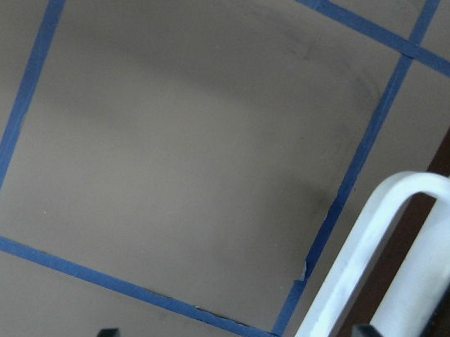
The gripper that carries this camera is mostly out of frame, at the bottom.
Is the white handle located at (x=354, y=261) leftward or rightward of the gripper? Right for the white handle located at (x=354, y=261).
